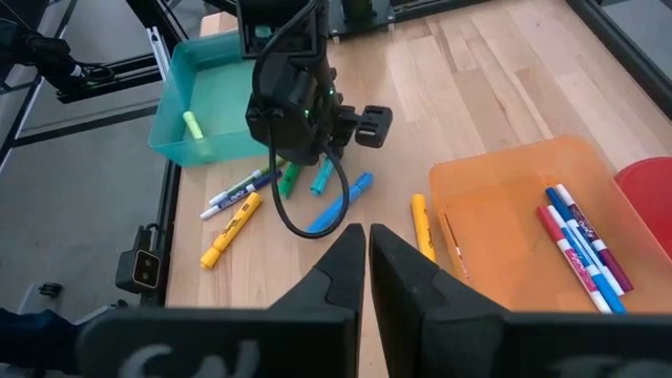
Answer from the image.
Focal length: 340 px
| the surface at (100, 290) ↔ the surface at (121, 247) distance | 19.3 cm |
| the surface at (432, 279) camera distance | 7.0 cm |
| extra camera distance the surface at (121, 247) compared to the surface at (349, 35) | 86.9 cm |
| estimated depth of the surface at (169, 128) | 57.5 cm |
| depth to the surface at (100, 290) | 142.5 cm |
